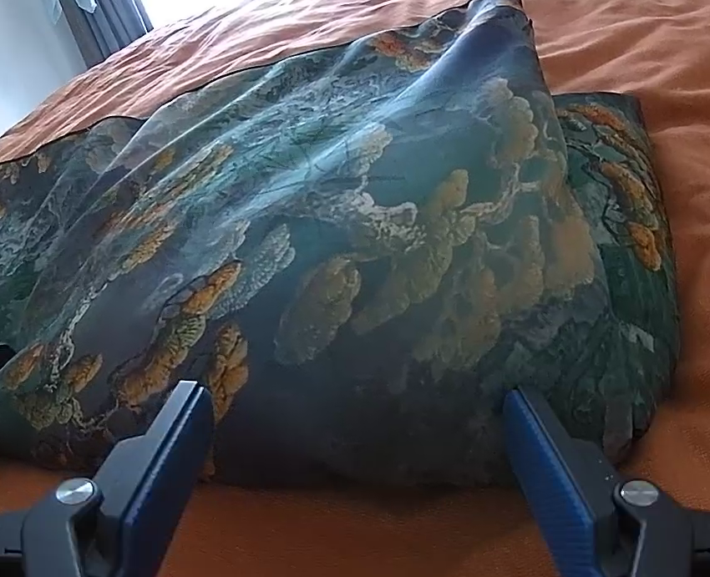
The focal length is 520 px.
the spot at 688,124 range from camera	21.8 centimeters
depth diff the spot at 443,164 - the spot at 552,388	3.5 centimeters
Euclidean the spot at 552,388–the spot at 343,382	5.7 centimeters
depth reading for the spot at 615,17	34.8 centimeters
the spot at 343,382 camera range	14.0 centimeters
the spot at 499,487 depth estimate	13.6 centimeters
